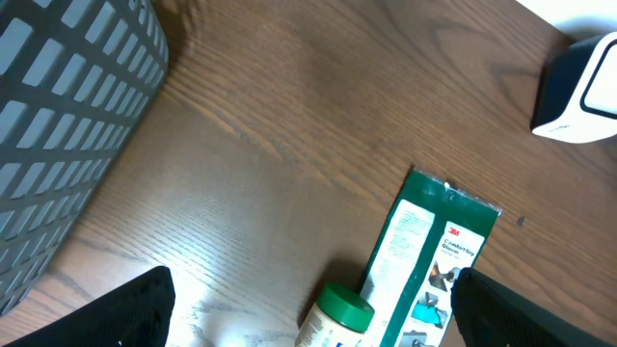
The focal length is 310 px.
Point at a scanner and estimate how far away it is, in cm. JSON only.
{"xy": [581, 85], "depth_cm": 36.8}
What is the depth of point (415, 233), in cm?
40.5
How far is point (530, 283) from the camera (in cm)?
44.1
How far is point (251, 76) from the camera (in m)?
0.382
